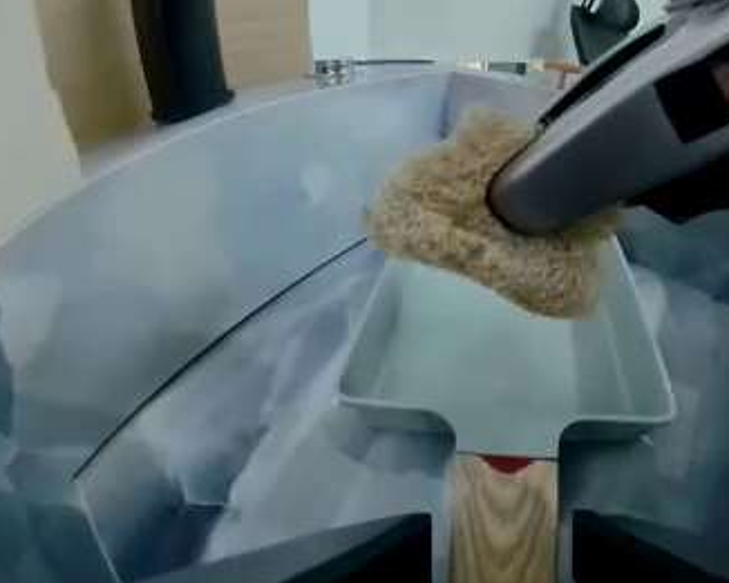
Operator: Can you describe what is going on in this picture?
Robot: A gripper at the bottom of the view holds a pale pan-like tool by its handle inside a large grey-blue basin. Another grey gripper reaches in from the right with a rough tan scrubbing pad over the tool. Some cardboard and a dark upright object can be seen behind the basin's rim.
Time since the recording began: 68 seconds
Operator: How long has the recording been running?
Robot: The recording has been running for 68 seconds.
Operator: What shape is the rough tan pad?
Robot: It is an irregular, roughly four-sided slab with uneven edges.
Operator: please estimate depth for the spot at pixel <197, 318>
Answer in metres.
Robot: It's roughly 0.234 m from the lens.
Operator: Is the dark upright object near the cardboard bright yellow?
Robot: No, the upright object near the cardboard is black or very dark, not bright yellow.
